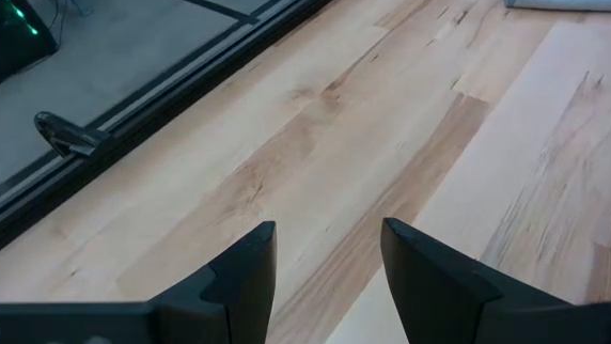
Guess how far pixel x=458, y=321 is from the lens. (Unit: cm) 6.6 cm
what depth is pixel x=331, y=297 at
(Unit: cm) 20.4 cm
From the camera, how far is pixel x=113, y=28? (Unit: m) 2.226 m
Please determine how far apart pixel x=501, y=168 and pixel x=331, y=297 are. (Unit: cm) 15.2 cm
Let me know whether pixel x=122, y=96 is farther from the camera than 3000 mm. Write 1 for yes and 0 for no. 0
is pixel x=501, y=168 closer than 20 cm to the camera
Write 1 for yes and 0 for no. 0
